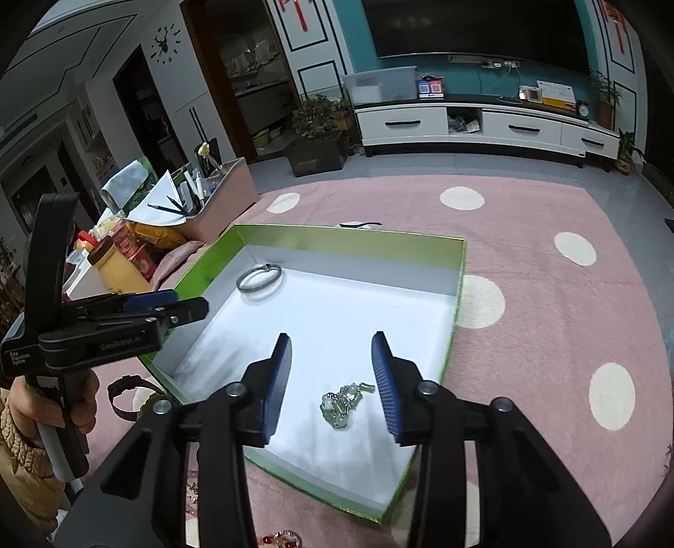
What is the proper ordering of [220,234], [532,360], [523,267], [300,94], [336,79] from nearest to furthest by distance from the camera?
[532,360], [523,267], [220,234], [336,79], [300,94]

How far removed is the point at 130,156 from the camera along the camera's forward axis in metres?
2.511

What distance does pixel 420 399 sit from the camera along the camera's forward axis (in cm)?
7.2

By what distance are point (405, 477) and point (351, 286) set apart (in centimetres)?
21.3

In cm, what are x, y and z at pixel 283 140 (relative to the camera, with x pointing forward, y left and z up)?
(288.8, 62.2, 165.6)

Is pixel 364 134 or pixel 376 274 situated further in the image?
pixel 364 134

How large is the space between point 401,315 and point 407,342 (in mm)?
31

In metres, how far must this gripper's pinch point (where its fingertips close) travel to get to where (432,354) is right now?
0.119

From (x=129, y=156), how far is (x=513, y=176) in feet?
13.950

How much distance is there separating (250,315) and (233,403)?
0.770 feet

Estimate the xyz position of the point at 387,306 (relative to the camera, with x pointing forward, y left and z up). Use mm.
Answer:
(255, -54, -33)

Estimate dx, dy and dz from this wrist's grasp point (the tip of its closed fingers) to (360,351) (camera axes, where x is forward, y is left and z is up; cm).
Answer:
(9.8, -2.4, -3.4)

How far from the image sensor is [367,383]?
20.3 cm

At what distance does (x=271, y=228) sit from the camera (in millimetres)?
290

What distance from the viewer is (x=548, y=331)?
0.589ft

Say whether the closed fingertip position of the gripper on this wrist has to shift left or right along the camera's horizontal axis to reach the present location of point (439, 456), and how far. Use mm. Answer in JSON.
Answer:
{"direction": "right", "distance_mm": 25}

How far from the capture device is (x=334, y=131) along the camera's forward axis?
169.2cm

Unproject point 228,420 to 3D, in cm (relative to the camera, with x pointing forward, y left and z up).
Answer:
(6.3, 3.1, -4.3)

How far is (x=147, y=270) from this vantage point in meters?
0.441

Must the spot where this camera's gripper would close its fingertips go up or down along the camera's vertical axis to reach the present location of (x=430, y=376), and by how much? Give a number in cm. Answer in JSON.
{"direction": "down", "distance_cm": 4.8}

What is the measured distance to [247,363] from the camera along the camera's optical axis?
0.811 ft

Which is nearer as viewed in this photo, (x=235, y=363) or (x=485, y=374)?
(x=485, y=374)

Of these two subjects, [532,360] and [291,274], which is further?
[291,274]

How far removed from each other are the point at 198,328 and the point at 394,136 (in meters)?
1.698

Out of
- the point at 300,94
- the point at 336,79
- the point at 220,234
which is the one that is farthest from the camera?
the point at 300,94

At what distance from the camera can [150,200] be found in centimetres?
48.4

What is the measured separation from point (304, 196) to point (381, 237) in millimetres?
296
